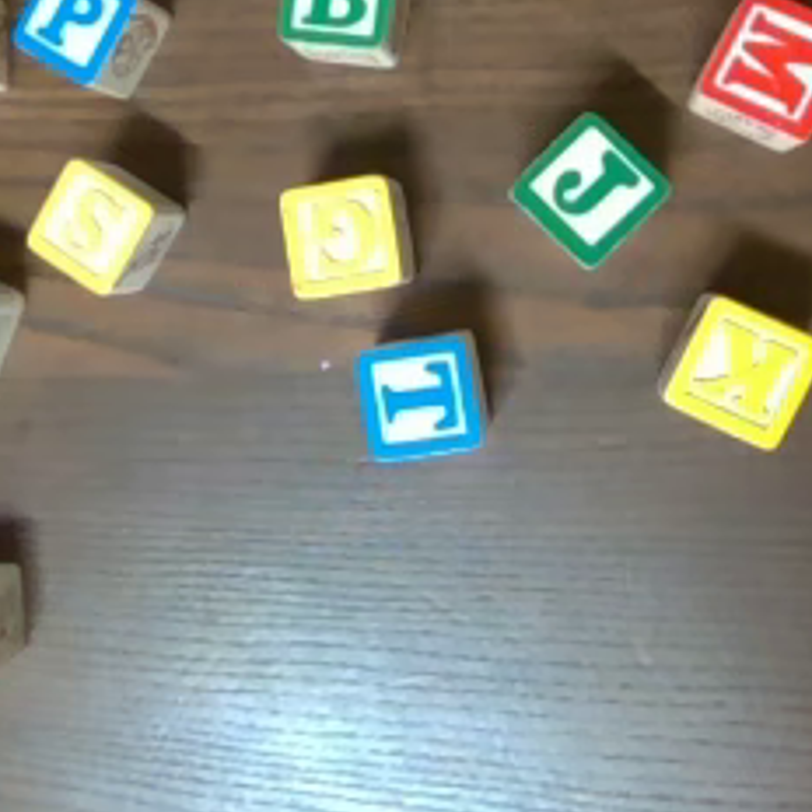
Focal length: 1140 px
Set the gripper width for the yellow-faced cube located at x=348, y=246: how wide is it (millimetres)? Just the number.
32
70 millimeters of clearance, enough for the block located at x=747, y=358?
Yes.
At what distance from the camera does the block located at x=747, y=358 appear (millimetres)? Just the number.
283
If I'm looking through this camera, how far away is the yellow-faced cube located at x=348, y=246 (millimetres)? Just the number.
309
